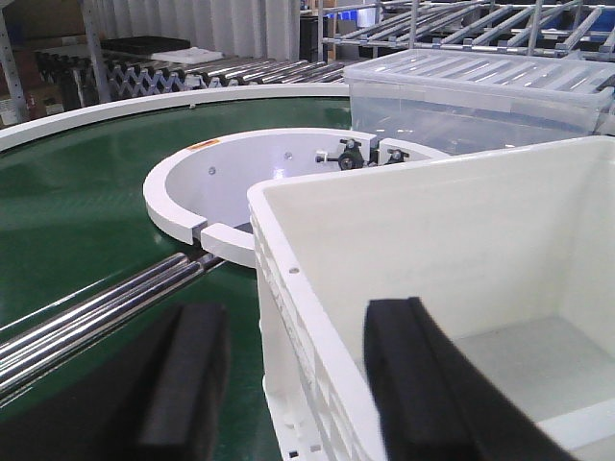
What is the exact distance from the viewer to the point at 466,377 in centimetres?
8.6

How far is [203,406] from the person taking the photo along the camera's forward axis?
8.9 cm

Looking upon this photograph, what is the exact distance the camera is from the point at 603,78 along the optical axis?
1.014 meters

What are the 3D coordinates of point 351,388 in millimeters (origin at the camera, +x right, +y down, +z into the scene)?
(25, 81, 216)

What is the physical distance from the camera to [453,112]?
3.506 feet

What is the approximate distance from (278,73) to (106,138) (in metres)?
1.241

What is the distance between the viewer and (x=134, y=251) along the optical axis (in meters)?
0.772

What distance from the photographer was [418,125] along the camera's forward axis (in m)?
1.145

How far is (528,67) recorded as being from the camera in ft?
3.763

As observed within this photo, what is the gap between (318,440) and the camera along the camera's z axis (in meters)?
0.419

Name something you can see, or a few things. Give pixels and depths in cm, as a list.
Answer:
- white curved hub (191,183): 107.6 cm

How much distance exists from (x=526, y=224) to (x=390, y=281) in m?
0.160

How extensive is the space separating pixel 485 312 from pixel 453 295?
5.7 centimetres

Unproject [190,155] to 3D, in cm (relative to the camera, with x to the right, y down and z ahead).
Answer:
(-23.5, -12.5, 107.2)

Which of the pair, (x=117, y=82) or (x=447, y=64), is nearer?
(x=447, y=64)

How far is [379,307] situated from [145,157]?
1.149m

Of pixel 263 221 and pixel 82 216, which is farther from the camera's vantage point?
pixel 82 216
